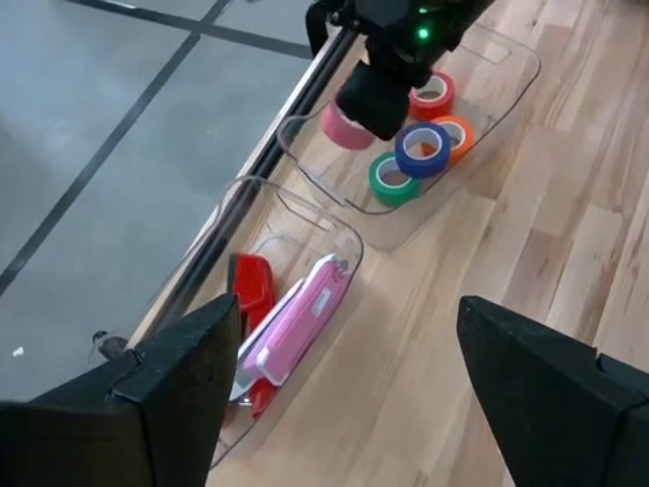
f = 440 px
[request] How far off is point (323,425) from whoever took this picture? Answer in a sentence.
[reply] Point (323,425) is at a depth of 43.3 cm.
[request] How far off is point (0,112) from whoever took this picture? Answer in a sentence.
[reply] Point (0,112) is at a depth of 218.8 cm.
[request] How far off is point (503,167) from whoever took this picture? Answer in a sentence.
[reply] Point (503,167) is at a depth of 52.1 cm.
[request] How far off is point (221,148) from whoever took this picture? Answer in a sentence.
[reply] Point (221,148) is at a depth of 177.2 cm.
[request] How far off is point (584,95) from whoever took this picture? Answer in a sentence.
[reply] Point (584,95) is at a depth of 54.3 cm.
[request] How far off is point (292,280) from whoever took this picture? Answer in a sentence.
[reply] Point (292,280) is at a depth of 50.8 cm.
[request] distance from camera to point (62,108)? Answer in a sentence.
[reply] Looking through the camera, point (62,108) is about 210.4 cm away.
